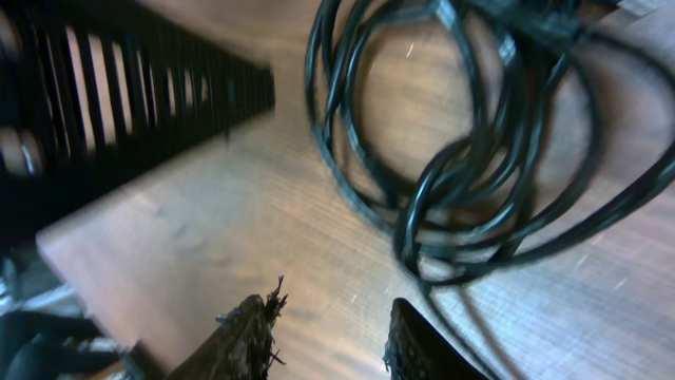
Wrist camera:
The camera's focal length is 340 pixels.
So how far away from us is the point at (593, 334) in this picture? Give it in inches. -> 5.0
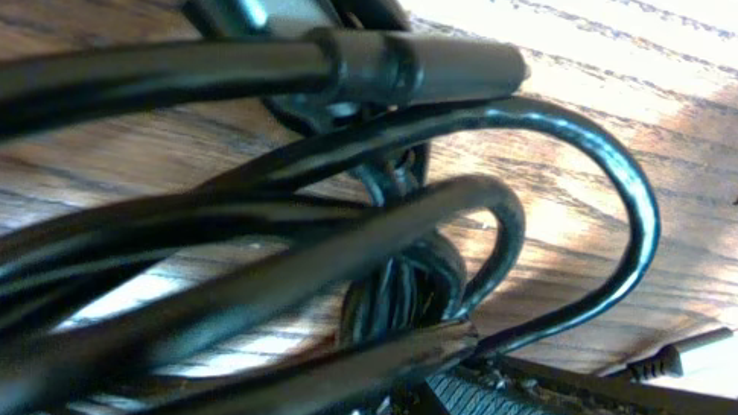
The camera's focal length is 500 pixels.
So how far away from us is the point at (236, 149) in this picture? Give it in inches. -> 3.1
